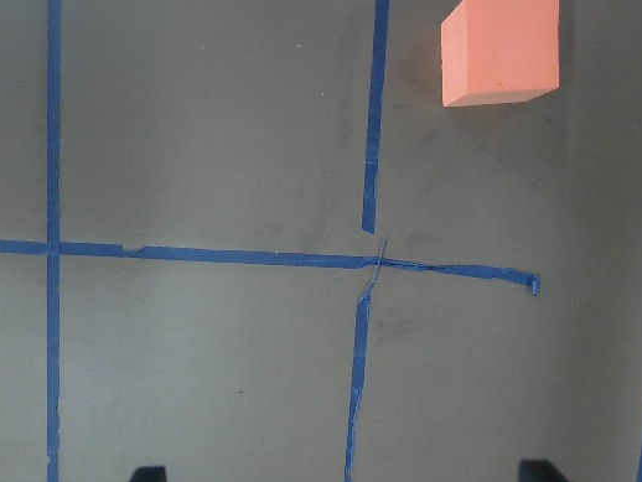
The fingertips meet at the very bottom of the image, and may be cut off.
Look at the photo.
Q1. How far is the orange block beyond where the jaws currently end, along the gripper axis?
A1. 9.0 inches

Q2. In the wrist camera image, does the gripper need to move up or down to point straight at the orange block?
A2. up

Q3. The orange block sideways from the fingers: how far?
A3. right: 4.6 inches

